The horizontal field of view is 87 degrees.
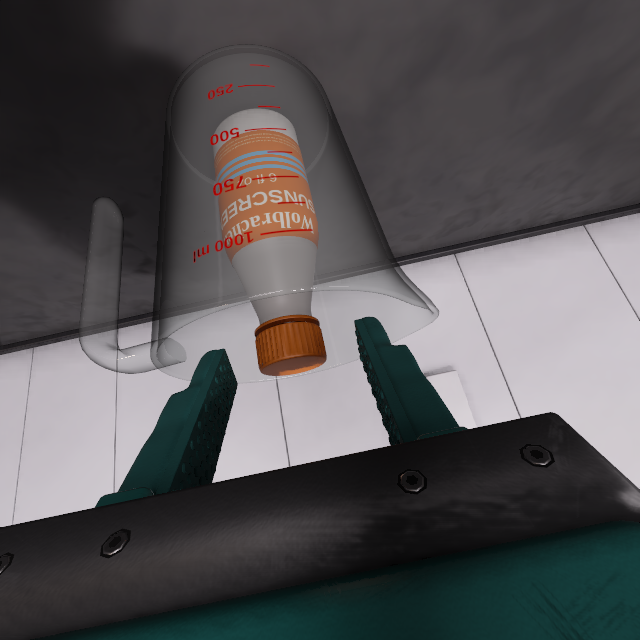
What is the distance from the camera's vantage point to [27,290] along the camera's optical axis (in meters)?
0.316

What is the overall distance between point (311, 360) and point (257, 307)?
1.47 inches

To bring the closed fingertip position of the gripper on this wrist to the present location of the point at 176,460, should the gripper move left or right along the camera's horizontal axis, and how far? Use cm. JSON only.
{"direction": "left", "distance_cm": 2.7}

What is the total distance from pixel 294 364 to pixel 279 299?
0.031m

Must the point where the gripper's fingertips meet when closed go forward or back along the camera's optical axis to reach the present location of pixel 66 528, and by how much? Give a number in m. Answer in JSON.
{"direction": "back", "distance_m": 0.091}

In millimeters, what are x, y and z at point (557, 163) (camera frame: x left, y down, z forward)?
(-210, -139, 298)

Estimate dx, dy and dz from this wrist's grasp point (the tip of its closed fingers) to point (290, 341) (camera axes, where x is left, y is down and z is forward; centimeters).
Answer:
(0.1, -0.5, -0.6)

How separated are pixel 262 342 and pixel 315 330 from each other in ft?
0.080

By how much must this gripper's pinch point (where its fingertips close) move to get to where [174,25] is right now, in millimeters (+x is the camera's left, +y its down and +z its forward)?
(56, -151, 4)

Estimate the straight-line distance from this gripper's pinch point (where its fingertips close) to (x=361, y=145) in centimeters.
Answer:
16.9

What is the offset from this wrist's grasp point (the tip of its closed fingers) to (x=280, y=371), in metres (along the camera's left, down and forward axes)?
(0.007, 0.010, 0.009)

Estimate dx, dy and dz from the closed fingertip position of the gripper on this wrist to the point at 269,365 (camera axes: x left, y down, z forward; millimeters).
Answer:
(10, 5, -5)

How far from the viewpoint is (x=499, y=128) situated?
0.249 metres

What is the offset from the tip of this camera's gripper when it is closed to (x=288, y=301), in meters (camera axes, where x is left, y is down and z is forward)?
(0.003, -0.023, 0.006)

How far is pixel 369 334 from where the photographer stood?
0.429 ft

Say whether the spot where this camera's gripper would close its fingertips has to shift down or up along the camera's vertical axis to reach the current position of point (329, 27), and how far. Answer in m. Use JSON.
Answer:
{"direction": "up", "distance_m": 0.161}

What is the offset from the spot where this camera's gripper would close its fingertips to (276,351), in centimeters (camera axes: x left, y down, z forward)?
(0.7, -0.1, -0.6)

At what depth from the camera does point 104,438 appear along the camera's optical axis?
1.196 ft

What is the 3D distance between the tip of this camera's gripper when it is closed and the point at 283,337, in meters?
0.010

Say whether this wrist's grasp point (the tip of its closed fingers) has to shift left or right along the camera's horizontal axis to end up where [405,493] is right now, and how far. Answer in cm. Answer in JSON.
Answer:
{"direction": "right", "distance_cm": 2.5}
